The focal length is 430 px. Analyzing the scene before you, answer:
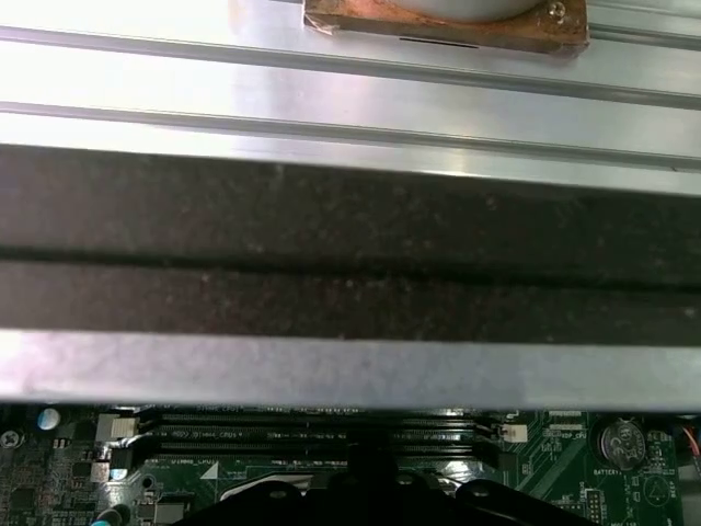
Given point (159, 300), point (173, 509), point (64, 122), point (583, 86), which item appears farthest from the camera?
point (583, 86)

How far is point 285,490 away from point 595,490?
0.154 meters

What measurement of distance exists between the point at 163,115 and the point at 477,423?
0.203 meters

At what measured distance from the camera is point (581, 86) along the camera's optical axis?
0.806 feet

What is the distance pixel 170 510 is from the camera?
0.155 metres

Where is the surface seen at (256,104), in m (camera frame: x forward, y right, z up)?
(0.220, -0.048, 0.083)

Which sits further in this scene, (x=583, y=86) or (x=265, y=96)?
(x=583, y=86)

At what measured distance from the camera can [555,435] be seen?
18.4cm

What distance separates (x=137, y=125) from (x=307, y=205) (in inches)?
8.49

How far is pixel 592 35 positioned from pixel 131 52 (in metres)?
0.256

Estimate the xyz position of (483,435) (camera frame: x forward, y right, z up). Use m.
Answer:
(0.174, 0.053, -0.067)

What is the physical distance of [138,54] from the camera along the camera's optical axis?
216mm

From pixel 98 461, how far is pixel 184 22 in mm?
209

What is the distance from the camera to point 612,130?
244 millimetres

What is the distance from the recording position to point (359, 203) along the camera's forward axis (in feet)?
0.109

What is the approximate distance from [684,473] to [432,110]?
8.19 inches

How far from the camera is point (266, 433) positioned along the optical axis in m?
0.169

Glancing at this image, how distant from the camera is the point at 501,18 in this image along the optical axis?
233mm

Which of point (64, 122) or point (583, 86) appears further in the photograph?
point (583, 86)

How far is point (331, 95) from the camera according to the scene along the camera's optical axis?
0.741ft

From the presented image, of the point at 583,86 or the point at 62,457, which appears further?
the point at 583,86

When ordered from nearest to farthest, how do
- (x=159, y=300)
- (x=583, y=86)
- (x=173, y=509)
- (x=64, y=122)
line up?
(x=159, y=300), (x=173, y=509), (x=64, y=122), (x=583, y=86)

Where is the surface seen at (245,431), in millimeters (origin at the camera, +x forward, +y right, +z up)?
(168, -41, -64)
